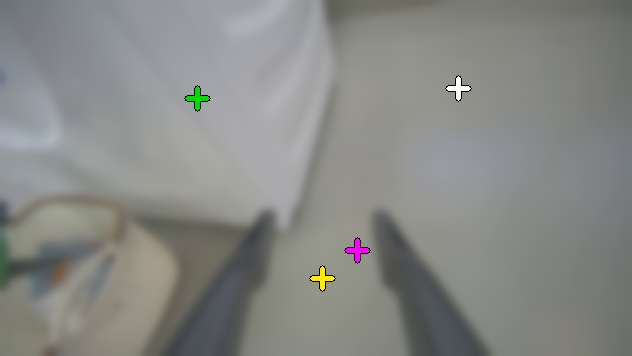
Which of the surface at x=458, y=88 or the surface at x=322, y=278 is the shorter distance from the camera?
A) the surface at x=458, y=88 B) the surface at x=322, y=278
B) the surface at x=322, y=278
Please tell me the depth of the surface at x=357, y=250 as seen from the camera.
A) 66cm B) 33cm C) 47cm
B) 33cm
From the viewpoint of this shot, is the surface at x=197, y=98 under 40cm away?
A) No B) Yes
B) Yes
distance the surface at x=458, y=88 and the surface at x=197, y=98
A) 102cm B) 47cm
B) 47cm
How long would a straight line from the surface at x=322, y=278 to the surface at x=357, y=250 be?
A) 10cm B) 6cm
B) 6cm
